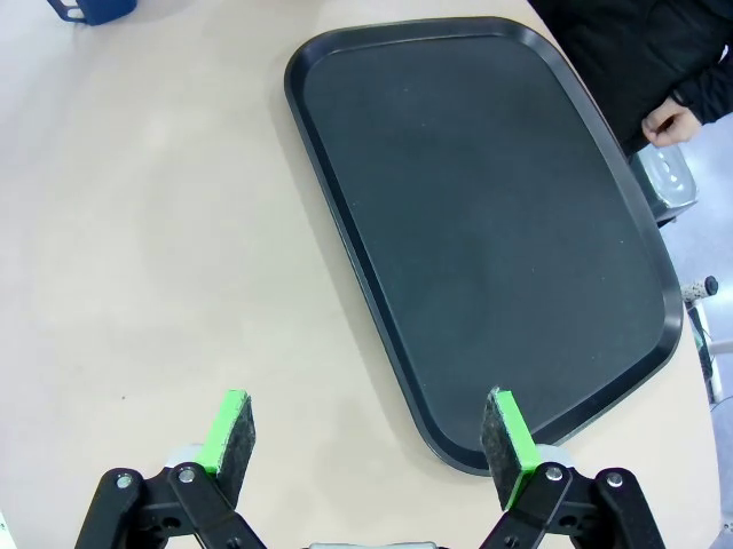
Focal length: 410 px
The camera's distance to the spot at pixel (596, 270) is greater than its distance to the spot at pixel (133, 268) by 5.3 centimeters.
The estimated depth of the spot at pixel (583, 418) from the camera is 25.3 centimeters.
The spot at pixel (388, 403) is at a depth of 24.6 centimeters.
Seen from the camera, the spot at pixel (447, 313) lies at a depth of 26.1 centimeters.
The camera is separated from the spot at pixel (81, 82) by 25.6 centimeters.
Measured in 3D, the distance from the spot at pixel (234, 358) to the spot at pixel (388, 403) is 9.8 centimeters.
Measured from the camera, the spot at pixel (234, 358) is 23.6 centimeters away.
